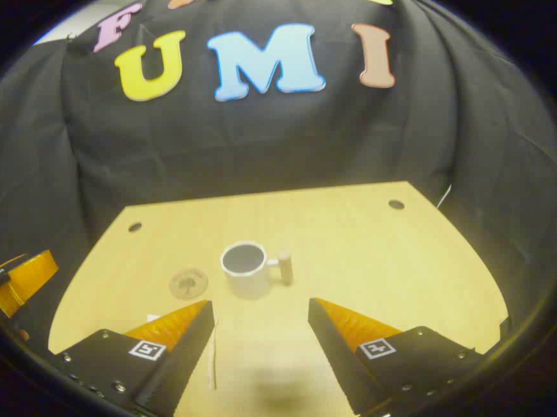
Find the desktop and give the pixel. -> (x=366, y=260)
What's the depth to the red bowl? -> not visible
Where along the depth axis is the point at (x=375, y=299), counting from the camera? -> about 12.7 inches
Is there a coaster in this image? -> yes
